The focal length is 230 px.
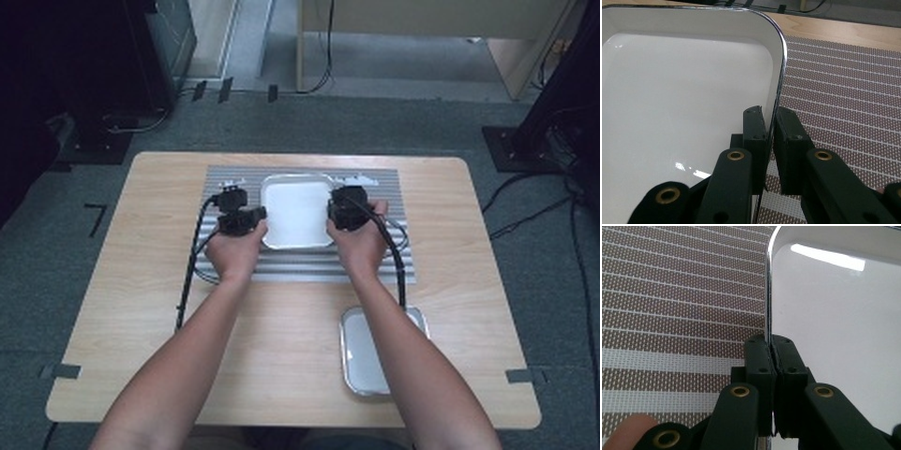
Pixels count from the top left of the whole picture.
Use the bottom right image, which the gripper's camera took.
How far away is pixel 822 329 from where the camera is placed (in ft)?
0.50

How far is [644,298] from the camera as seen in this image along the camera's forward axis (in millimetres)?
146

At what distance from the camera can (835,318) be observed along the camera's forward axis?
15.8 centimetres

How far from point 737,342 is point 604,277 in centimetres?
9.2

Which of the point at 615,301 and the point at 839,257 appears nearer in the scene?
the point at 615,301

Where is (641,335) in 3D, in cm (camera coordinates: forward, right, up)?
(13.6, -6.5, 0.1)

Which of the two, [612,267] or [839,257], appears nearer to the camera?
[612,267]

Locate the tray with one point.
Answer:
[862, 330]

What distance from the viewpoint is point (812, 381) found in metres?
0.08

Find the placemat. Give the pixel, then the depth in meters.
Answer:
(636,310), 0.141 meters

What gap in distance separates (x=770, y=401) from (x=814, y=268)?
120 mm

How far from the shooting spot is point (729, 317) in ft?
0.54

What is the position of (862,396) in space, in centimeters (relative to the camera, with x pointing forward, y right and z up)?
(14.3, 6.9, -3.6)

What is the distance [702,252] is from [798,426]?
0.15 metres

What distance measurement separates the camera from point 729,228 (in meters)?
0.21

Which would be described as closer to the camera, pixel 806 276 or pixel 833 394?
pixel 833 394

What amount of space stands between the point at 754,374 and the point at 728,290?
111 mm

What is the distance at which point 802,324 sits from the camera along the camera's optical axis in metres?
0.15

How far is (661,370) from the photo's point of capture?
5.17 inches
